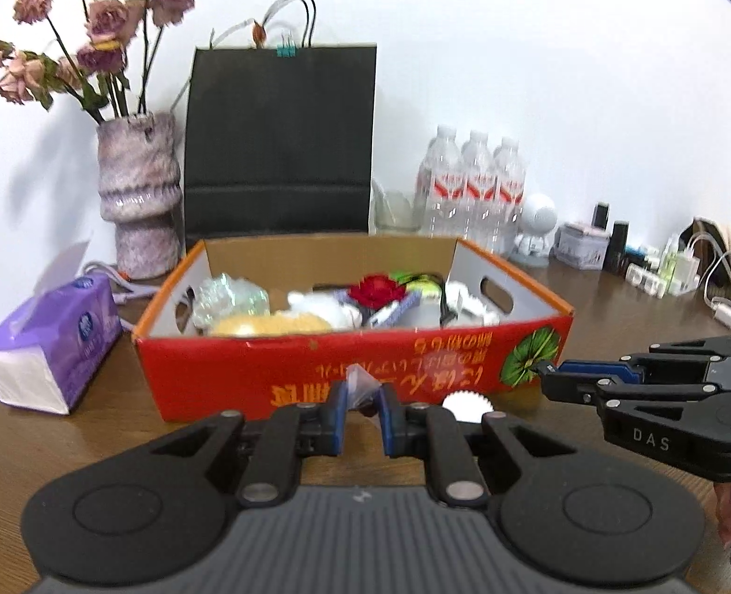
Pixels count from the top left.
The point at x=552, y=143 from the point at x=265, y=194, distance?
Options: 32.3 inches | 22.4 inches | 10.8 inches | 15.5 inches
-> 22.4 inches
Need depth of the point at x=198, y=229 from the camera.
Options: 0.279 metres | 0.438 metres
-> 0.438 metres
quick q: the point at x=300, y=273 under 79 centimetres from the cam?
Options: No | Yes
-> Yes
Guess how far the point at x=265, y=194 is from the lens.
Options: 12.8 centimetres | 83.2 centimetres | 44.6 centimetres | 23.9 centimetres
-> 44.6 centimetres
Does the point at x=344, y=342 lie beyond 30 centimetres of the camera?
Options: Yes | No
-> No
